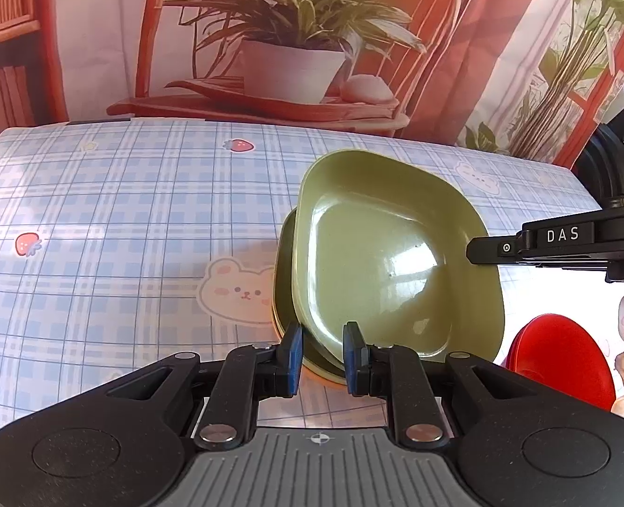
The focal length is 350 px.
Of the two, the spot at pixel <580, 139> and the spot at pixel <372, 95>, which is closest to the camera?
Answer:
It's the spot at pixel <372, 95>.
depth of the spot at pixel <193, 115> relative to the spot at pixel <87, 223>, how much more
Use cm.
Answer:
The gap is 21.1 centimeters.
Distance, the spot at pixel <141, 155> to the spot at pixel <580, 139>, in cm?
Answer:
Straight line: 87.8 centimeters.
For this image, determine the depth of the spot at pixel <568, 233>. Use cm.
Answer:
Around 13.6 centimeters.
